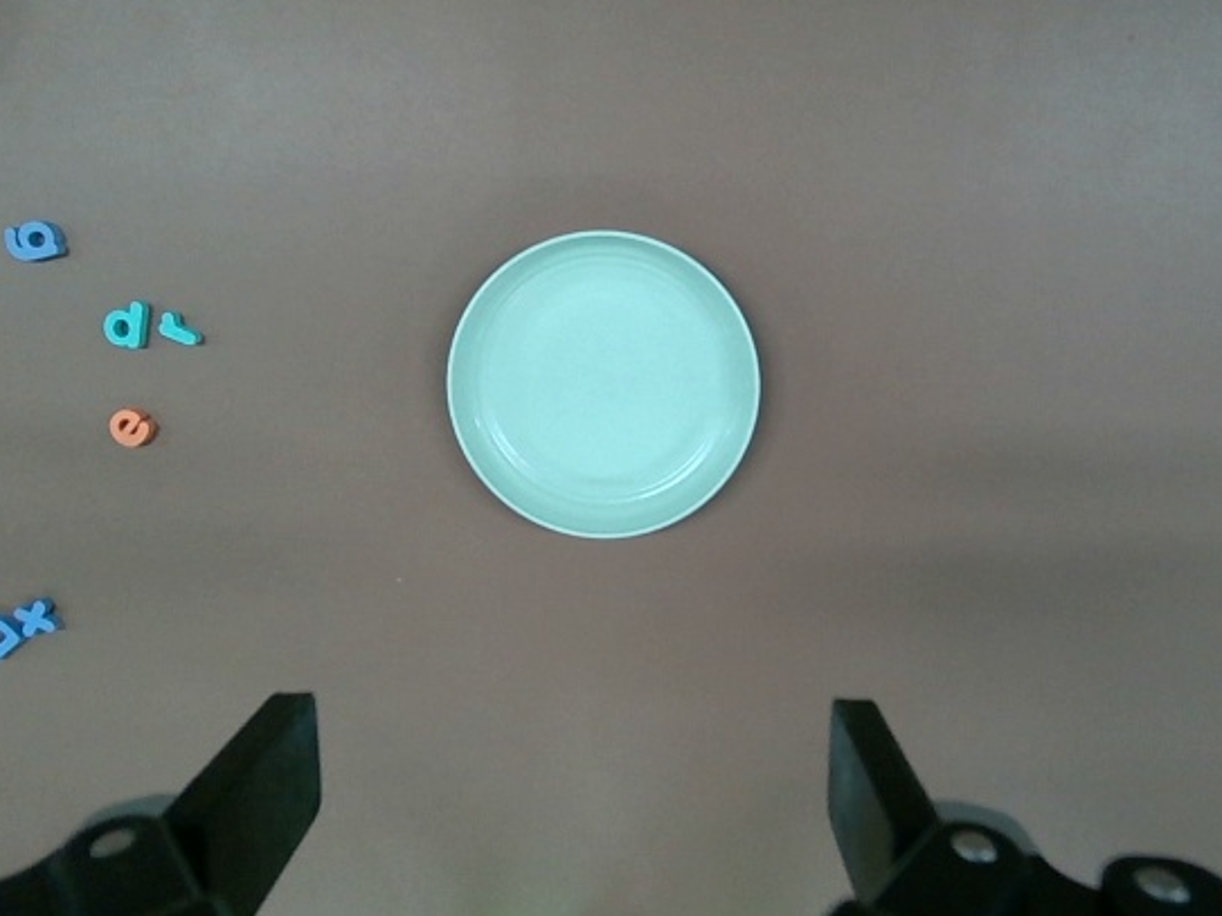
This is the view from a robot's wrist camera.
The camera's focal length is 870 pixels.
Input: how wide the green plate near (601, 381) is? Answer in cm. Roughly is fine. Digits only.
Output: 20
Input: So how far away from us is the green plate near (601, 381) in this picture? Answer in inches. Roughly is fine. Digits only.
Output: 23
